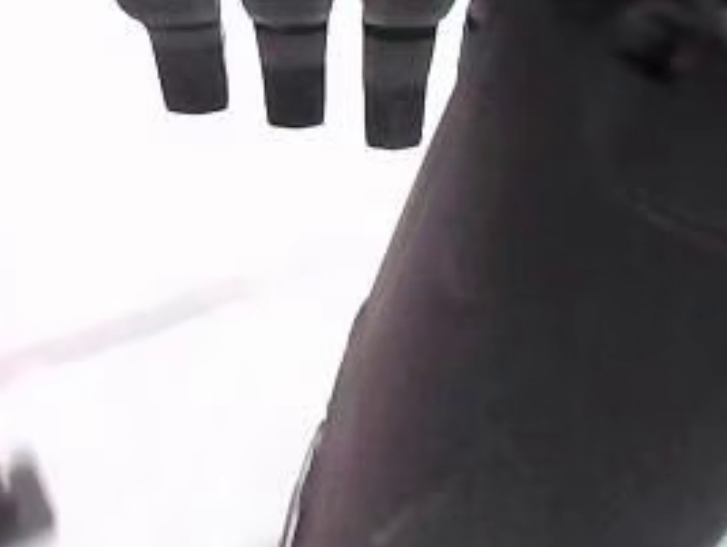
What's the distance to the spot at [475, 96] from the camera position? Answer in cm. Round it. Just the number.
6
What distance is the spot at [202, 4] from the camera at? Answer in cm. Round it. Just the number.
13
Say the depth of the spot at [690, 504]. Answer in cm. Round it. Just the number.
6
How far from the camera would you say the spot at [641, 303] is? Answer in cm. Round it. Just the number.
5
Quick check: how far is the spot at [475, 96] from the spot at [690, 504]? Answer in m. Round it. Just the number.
0.03
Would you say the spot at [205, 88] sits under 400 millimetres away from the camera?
yes
